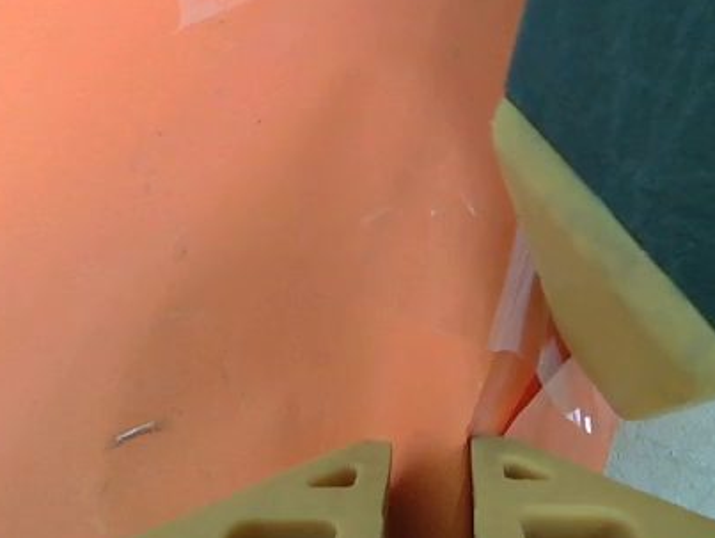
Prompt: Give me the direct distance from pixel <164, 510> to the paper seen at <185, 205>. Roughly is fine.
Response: 6 centimeters.

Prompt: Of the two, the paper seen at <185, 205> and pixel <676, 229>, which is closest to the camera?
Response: Pixel <676, 229>.

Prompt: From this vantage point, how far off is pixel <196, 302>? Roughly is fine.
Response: 14 centimeters.

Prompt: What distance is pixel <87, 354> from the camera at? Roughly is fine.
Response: 15 centimeters.

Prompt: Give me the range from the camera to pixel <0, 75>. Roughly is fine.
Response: 17 centimeters.

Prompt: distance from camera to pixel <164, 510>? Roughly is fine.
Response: 13 centimeters.

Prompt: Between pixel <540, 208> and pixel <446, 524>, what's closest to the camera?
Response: Pixel <540, 208>.

